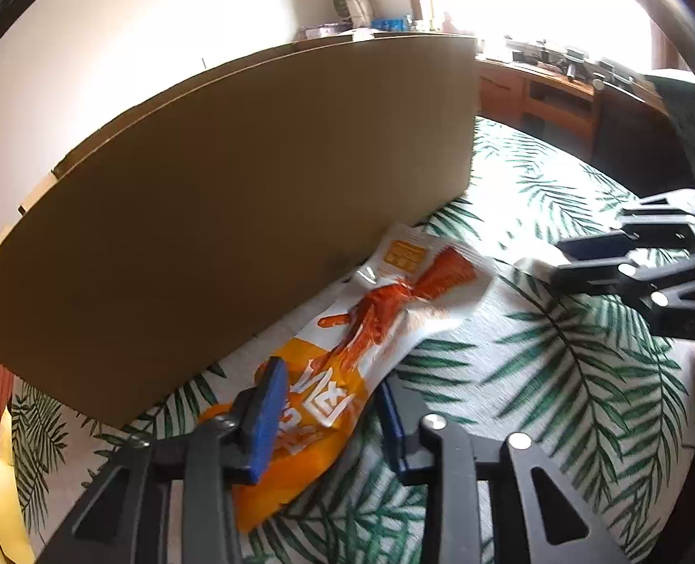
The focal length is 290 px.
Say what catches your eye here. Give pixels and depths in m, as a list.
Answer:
- brown cardboard box (240, 204): 0.103 m

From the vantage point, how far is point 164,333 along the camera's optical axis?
11.3cm

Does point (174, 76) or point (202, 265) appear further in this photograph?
point (174, 76)

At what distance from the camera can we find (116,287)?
0.085 meters

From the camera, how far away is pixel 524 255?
6.96 inches

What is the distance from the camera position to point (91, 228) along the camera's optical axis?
0.220 ft

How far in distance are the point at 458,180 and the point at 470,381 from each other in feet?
0.463

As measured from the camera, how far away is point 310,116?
0.098 metres

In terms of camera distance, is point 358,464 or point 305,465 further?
point 358,464

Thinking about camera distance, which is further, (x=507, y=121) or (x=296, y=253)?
(x=507, y=121)

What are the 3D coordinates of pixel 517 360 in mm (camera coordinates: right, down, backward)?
(92, 42, -134)

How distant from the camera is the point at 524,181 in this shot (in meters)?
0.232

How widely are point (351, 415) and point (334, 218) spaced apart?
0.091 meters

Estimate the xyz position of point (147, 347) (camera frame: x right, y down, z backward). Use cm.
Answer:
(-9.3, 3.0, -11.0)

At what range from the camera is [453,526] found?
0.039 metres

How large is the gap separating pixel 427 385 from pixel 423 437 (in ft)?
0.227

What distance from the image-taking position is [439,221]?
0.681 ft

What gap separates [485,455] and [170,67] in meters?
1.994
